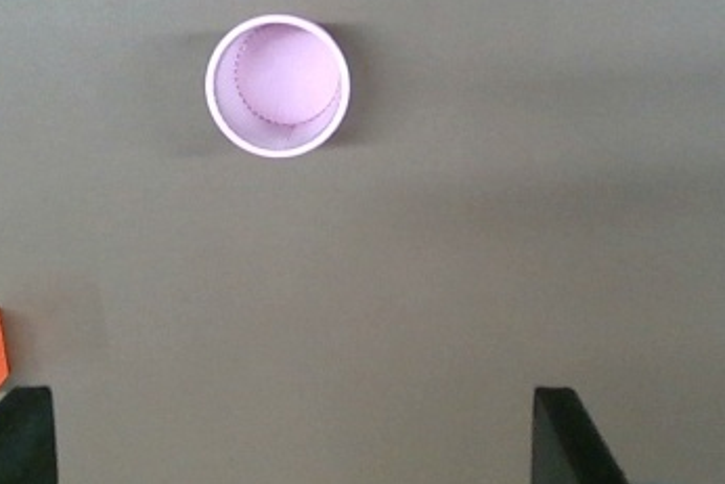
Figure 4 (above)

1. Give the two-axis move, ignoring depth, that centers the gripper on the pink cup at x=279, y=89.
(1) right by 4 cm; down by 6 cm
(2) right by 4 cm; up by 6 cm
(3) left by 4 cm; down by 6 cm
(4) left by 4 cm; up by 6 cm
4
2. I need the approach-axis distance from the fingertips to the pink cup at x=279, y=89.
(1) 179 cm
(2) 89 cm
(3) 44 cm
3
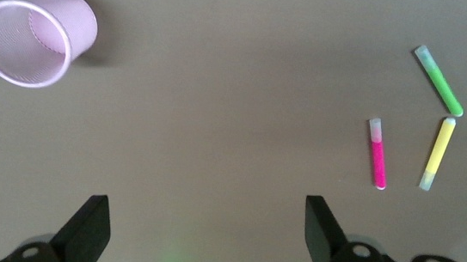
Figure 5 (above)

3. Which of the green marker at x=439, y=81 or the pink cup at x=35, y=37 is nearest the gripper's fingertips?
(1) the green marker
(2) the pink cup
2
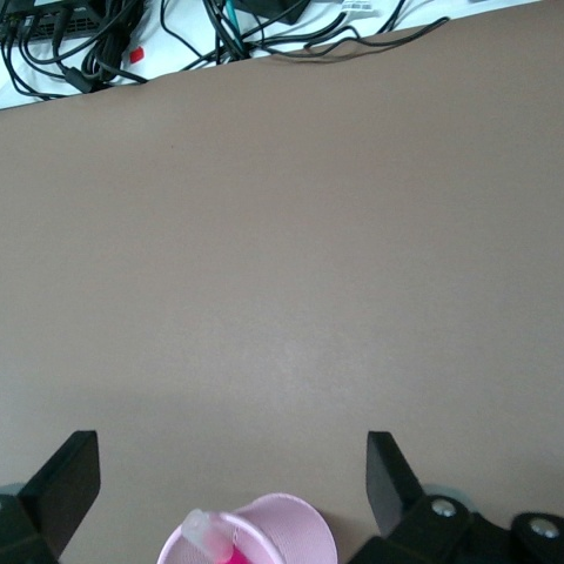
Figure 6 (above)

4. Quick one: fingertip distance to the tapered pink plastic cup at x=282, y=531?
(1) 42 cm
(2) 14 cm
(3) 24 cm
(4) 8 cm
2
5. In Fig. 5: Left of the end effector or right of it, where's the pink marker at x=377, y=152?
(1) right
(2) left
1
